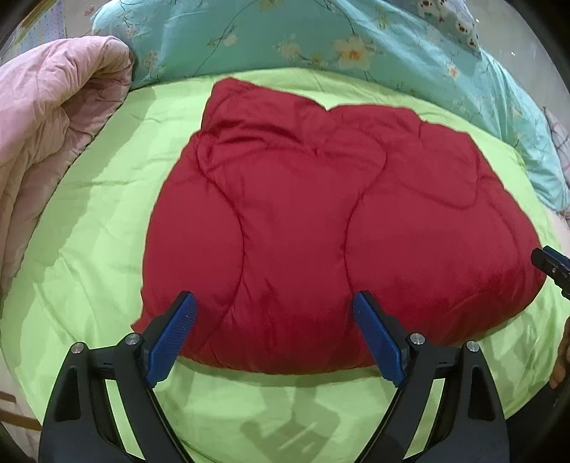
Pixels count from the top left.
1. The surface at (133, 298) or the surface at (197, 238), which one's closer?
The surface at (197, 238)
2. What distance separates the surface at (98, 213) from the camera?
24.2cm
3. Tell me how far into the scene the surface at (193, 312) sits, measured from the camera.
10.8cm
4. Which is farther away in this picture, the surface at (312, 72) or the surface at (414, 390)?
The surface at (312, 72)
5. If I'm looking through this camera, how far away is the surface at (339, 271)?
12.3cm
